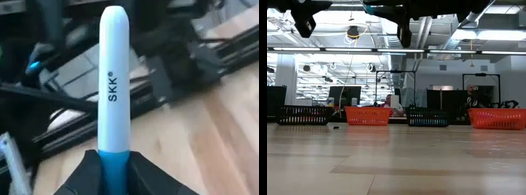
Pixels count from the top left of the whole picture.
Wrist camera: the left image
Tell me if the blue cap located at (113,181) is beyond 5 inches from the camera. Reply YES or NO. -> NO
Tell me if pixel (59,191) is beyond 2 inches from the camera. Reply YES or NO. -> YES
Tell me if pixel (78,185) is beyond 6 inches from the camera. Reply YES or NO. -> NO
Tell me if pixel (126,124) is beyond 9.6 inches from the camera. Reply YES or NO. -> NO
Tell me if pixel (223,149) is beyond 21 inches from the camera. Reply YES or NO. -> NO
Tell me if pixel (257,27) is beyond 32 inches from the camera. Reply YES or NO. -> NO
